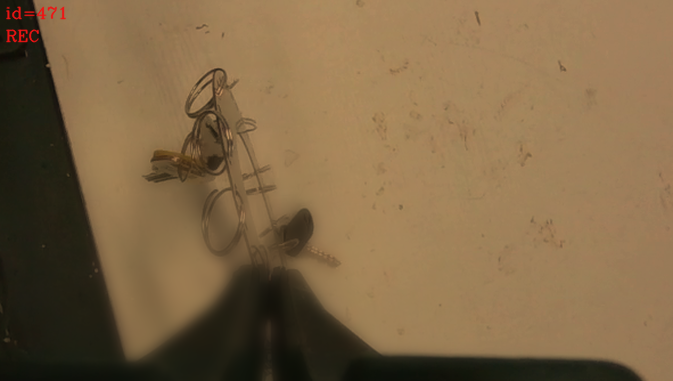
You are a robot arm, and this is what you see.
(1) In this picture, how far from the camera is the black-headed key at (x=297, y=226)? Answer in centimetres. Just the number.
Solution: 35.4
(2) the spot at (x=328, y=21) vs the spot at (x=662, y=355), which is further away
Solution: spot at (x=662, y=355)
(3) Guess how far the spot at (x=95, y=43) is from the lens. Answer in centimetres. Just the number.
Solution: 32.6
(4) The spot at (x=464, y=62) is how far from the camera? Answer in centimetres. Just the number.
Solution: 43.6
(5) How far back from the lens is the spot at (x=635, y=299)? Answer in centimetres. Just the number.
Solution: 46.5
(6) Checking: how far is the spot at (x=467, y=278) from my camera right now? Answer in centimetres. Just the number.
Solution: 40.5
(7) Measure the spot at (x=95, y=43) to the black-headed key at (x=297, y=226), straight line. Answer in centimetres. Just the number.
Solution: 18.9
